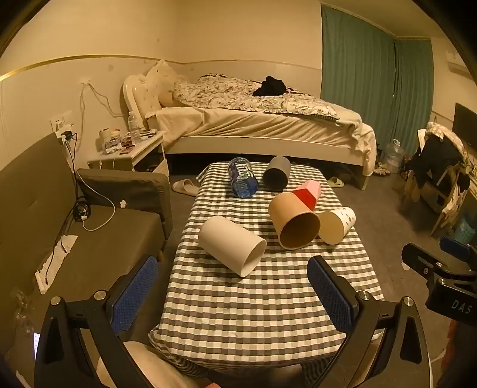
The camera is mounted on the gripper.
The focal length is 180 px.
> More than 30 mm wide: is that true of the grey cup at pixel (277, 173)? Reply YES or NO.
YES
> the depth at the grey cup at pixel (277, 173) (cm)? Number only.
46.7
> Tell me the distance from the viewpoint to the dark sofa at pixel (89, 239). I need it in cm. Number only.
58.1
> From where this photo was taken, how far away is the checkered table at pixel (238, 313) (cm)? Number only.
23.7
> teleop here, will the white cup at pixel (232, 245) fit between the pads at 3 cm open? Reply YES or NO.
NO
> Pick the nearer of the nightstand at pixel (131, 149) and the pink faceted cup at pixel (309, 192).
pink faceted cup
